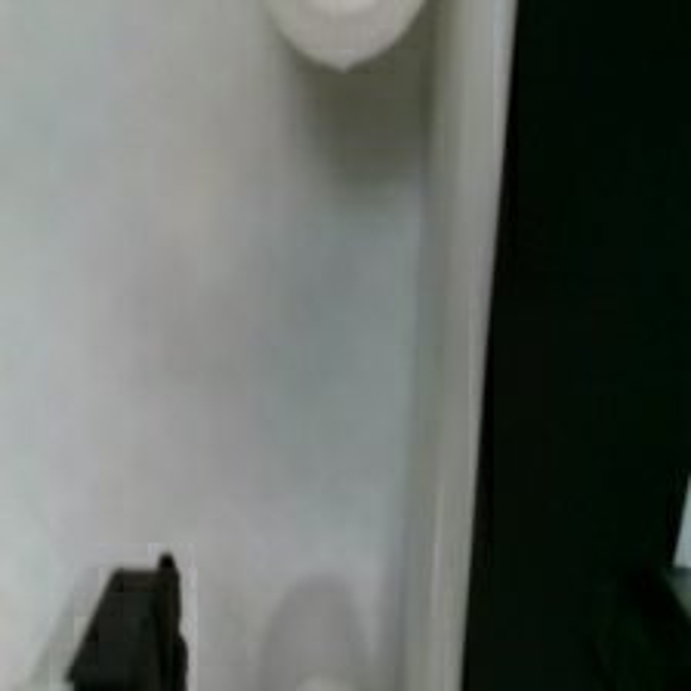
more distant: point (205, 448) or point (118, 599):
point (205, 448)
point (322, 232) camera range:
0.105 m
point (322, 232) ↔ point (356, 655) distance:
0.061 m
est. distance point (436, 445) to point (118, 599):
0.071 m
point (504, 168) depth value:
0.106 m
range to point (436, 445):
0.117 m
front-most of point (356, 655), point (562, 50):
point (562, 50)
point (205, 448) distance from point (504, 168):
0.076 m
